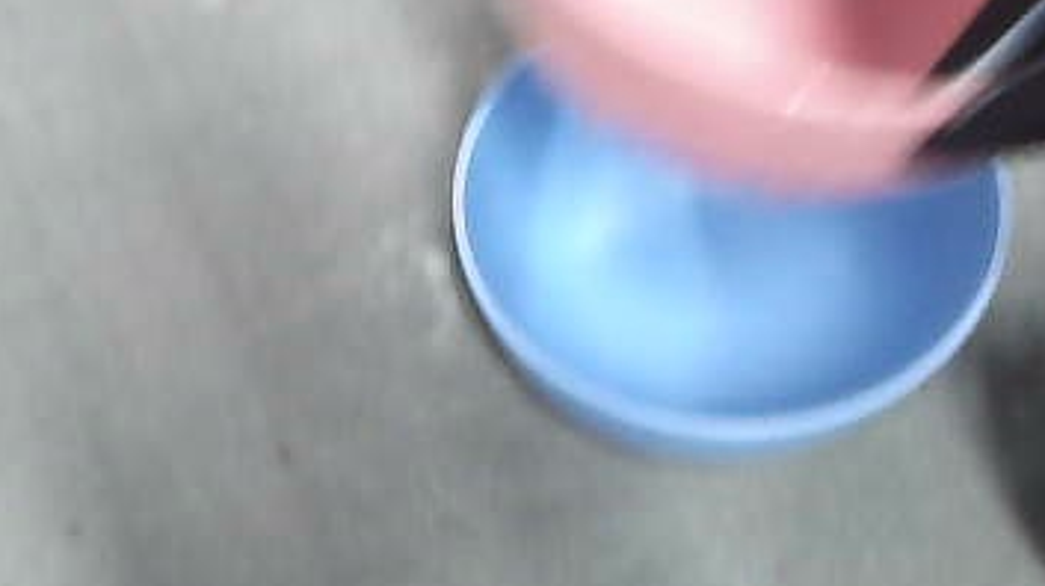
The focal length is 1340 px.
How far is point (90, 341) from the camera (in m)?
0.48
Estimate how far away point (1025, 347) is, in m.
0.42
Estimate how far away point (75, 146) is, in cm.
51.7
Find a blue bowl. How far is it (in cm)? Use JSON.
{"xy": [700, 318], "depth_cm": 43.4}
